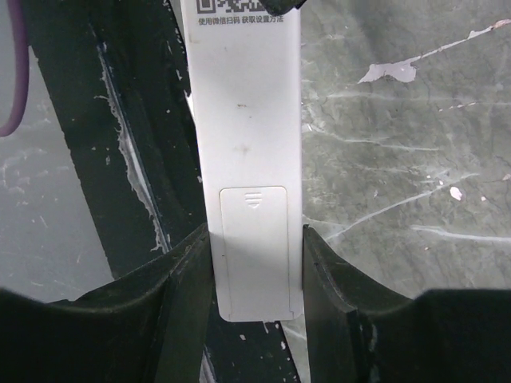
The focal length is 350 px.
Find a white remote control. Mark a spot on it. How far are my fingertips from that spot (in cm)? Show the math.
Where the fingertips would meet: at (258, 233), depth ≈ 14.9 cm
White remote control: at (243, 45), depth ≈ 10.4 cm
Ahead = object depth - fingertip depth = 10.4 - 14.9 = -4.5 cm
Right of the fingertips ≈ -0.3 cm
Down from the fingertips ≈ -6.2 cm
Distance = √(ahead² + right² + down²) = √((-4.5)² + (-0.3)² + (-6.2)²) = 7.7 cm
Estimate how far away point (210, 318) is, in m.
0.26
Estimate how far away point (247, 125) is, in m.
0.11
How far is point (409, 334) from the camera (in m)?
0.04
